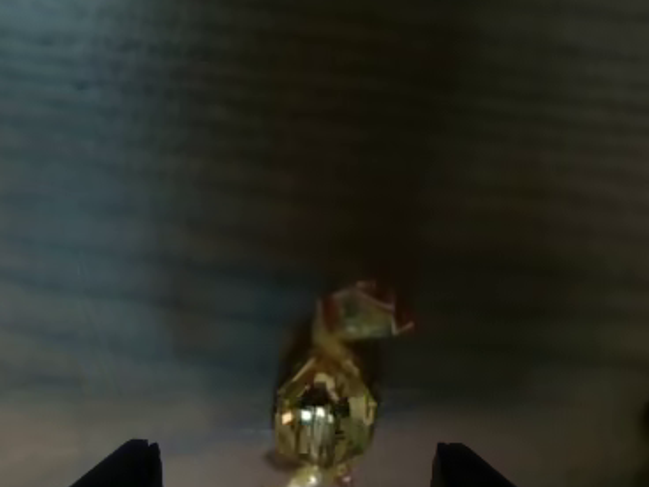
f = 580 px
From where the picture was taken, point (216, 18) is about 8.4 centimeters away.
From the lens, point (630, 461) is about 12.7 centimeters away.
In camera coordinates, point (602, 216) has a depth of 10.2 centimeters.
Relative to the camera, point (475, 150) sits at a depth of 9.6 centimeters.
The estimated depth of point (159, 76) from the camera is 8.7 centimeters.
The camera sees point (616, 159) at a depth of 9.8 centimeters.
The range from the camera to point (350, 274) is 10.3 centimeters.
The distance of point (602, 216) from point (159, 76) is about 7.7 centimeters.
